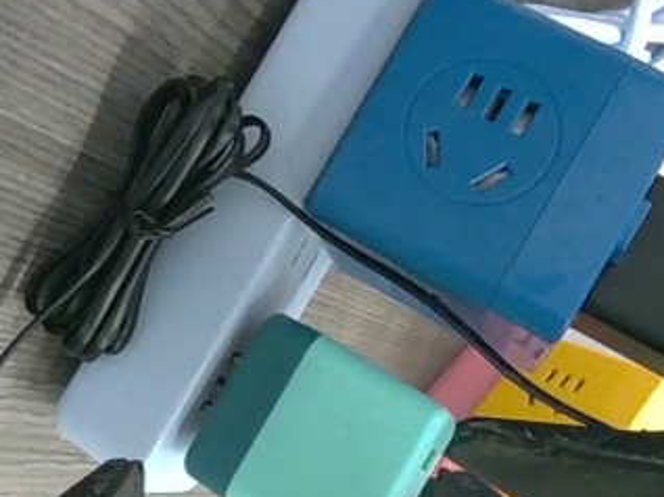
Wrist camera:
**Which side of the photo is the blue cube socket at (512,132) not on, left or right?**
left

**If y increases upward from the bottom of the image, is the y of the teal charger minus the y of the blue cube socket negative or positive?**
negative

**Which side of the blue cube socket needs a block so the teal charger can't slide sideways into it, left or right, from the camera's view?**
left

